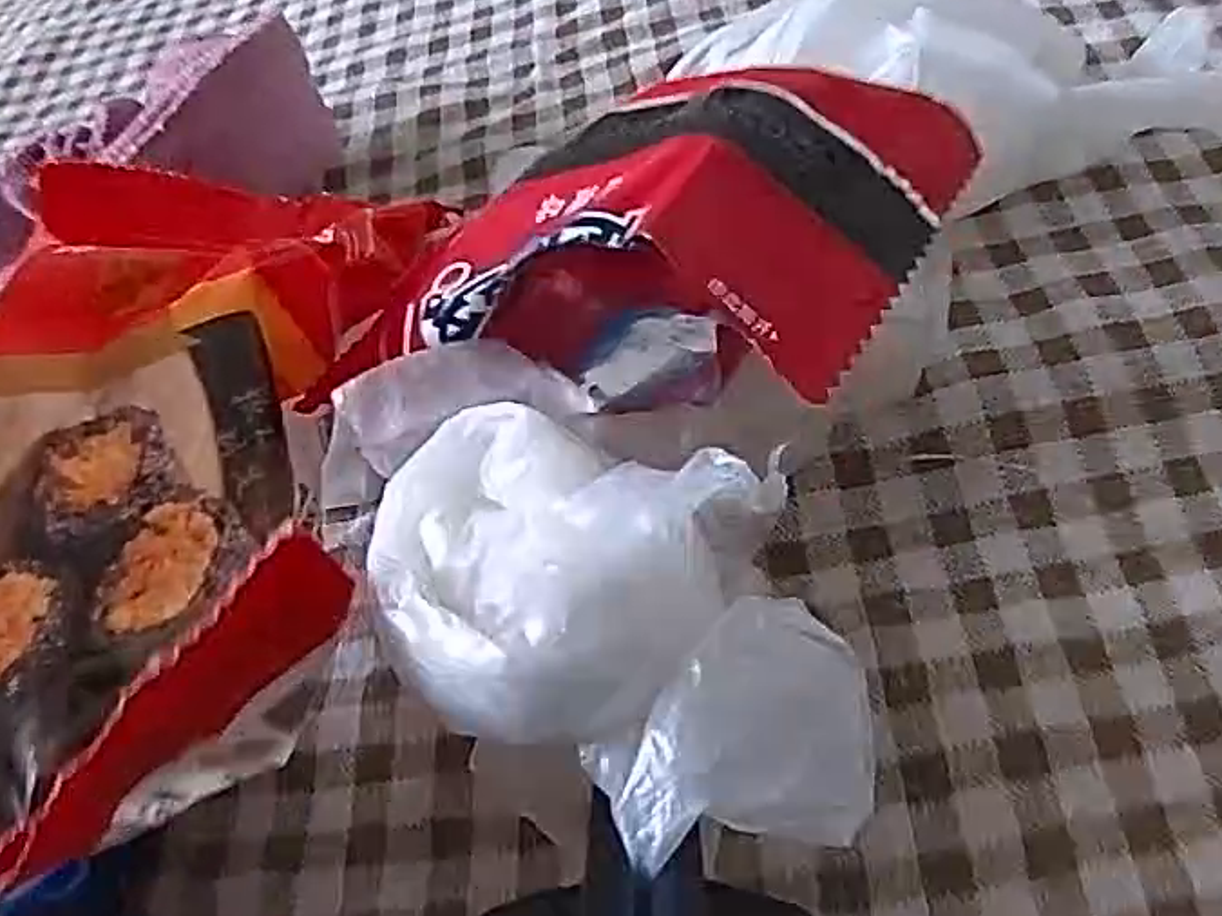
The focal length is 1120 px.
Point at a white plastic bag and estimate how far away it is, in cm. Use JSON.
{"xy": [565, 594], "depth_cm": 10.7}
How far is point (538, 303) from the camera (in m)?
0.142
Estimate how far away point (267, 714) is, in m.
0.123
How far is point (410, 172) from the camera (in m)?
0.249
